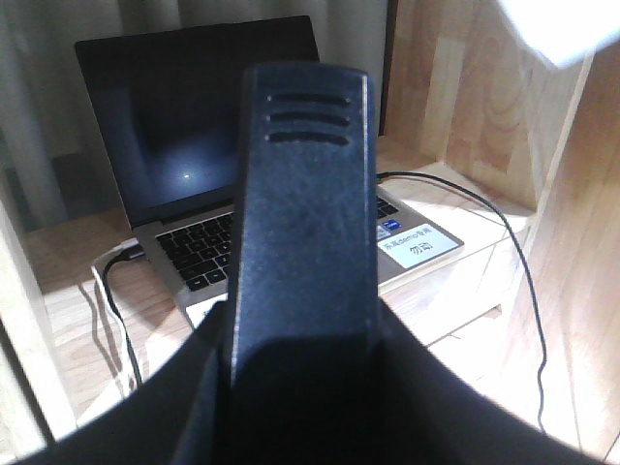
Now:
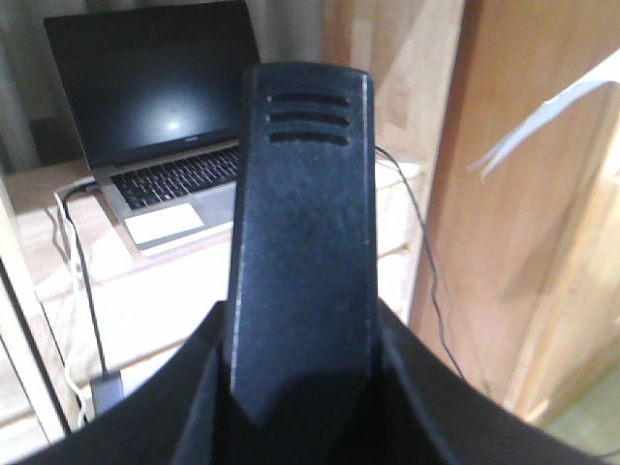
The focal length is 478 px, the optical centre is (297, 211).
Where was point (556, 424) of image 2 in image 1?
out of view
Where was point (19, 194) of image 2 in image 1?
[45, 263]
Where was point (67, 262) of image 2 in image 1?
[115, 372]
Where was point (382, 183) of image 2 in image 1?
[484, 241]
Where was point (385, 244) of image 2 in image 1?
[477, 308]
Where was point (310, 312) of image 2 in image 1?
moved
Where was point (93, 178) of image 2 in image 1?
[136, 241]
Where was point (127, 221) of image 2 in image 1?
[188, 309]
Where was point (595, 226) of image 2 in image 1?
out of view
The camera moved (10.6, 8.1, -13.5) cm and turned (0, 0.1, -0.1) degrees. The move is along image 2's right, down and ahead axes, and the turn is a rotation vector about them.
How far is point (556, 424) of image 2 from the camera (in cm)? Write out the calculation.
Match in image 1: out of view, so can't triangulate
Depth by eye ≈ 134.7 cm
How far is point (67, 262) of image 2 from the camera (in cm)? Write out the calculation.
Match in image 1: (115, 372)
Lens distortion: small
Without the rotation = (115, 372) rotated by (0, -0.1, 0.1) degrees = (114, 372)
Shift in y = 372 - 262 = 110 px
Pixels from centre = 372 - 211 = 161 px
Depth = (focal length * move down - pixels from centre * move ahead) / shift = (478 * 8.1 - 161 * (-13.5)) / 110 = (3871.8 - (-2173.5)) / 110 = 6045.3 / 110 = 55.0 cm
